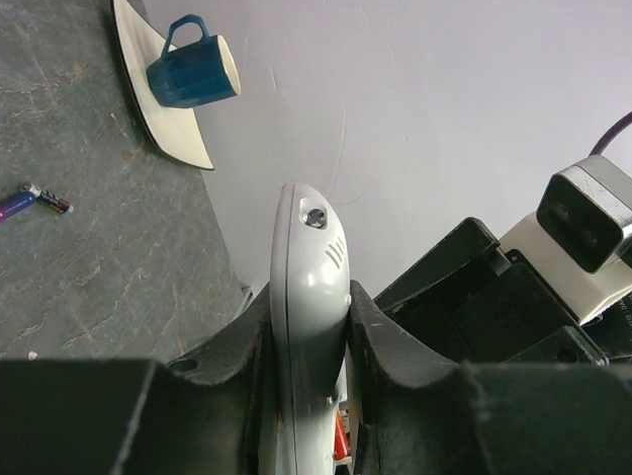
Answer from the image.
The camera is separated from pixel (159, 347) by 41.8 cm.
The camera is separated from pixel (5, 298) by 25.6 cm.
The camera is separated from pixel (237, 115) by 70.5 cm.
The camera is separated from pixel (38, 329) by 27.5 cm.
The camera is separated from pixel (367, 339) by 9.0 cm.
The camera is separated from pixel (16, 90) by 31.4 cm.
